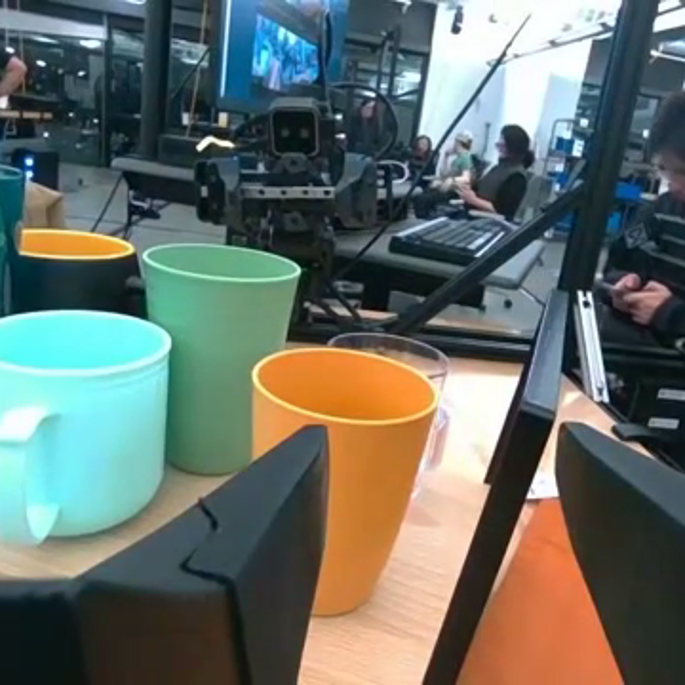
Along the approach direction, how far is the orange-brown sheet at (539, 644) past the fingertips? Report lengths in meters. 0.157 meters
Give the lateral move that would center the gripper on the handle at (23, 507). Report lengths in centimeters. 16.7 centimeters left
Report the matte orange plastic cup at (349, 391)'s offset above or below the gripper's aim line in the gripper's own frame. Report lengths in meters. 0.066 meters down
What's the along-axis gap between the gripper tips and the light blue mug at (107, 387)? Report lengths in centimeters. 15.1 centimeters
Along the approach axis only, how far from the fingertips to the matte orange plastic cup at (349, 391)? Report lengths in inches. 7.0 inches
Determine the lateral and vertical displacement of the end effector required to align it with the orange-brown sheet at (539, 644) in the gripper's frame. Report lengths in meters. 0.069 meters right; 0.205 meters down
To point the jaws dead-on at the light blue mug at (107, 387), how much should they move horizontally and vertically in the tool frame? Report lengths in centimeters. 13.5 centimeters left; 5.3 centimeters down
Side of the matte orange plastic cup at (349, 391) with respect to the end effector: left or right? Left
